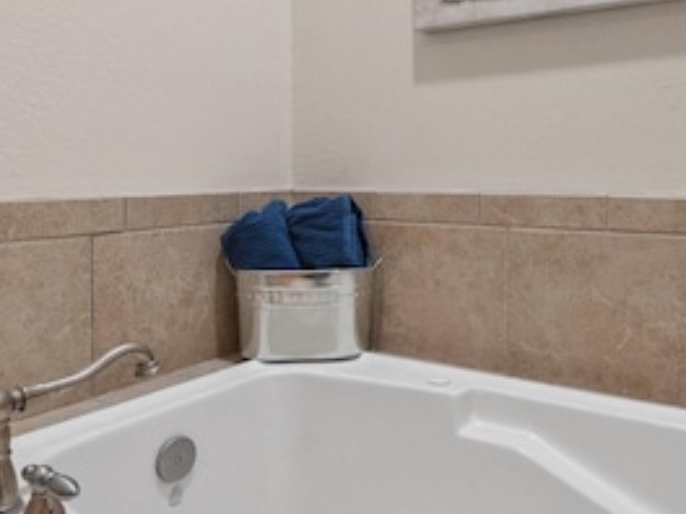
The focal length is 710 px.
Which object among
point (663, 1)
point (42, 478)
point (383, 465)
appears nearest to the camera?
point (42, 478)

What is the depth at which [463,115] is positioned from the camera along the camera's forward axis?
4.44 feet

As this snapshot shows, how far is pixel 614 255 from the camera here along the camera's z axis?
116 cm

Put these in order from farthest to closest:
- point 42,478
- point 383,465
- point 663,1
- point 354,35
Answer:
point 354,35
point 383,465
point 663,1
point 42,478

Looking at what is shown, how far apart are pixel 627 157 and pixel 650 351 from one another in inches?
13.0

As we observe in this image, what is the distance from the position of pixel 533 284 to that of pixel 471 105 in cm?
37

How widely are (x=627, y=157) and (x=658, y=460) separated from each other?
0.49 metres

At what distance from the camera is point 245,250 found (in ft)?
4.67

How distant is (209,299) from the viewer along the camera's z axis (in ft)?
4.95

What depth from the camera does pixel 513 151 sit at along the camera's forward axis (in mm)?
1292

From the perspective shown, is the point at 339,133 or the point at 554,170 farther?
the point at 339,133

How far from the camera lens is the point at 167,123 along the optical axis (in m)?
1.42

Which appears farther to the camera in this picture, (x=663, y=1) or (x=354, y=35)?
(x=354, y=35)

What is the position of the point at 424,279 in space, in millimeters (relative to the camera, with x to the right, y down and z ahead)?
(172, 41, 1422)

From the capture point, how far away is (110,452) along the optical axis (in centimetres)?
114

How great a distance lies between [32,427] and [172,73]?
2.18 feet

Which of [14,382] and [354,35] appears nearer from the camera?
[14,382]

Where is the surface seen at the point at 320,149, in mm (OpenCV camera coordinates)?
(-39, -246, 1603)

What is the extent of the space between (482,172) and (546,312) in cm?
30

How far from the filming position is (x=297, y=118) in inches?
64.8

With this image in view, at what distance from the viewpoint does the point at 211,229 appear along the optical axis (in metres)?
1.50

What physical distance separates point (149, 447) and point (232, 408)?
16cm

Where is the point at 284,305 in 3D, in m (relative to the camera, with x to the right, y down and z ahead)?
(-0.10, 0.09, 1.40)
